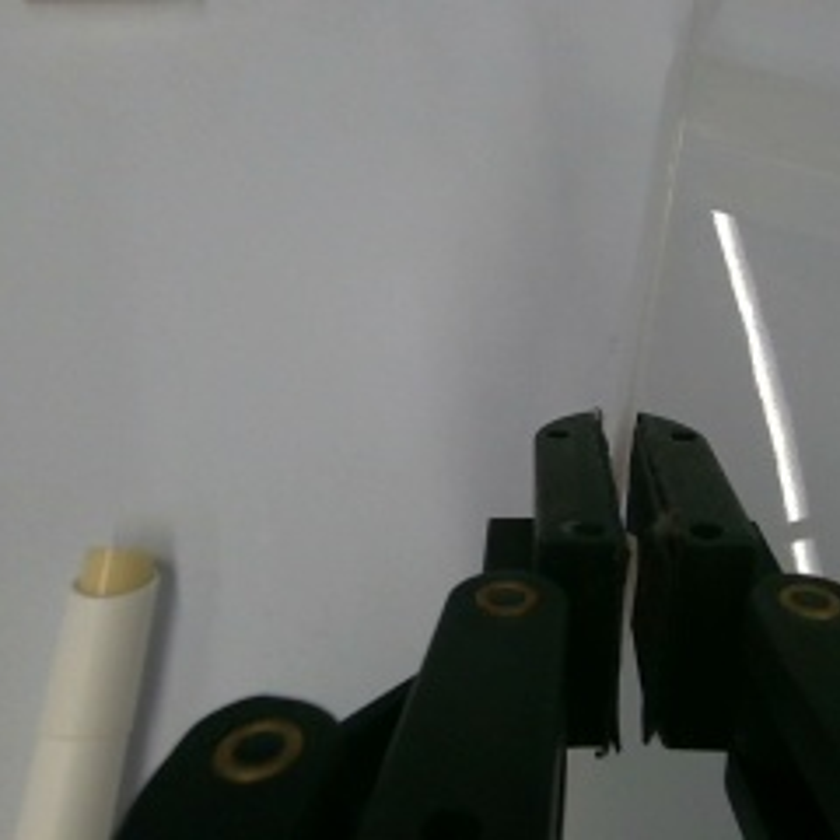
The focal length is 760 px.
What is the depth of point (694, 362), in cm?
10.4
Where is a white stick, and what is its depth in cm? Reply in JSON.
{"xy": [110, 610], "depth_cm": 12.4}
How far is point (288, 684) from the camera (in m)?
0.129
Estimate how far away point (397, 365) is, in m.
0.145
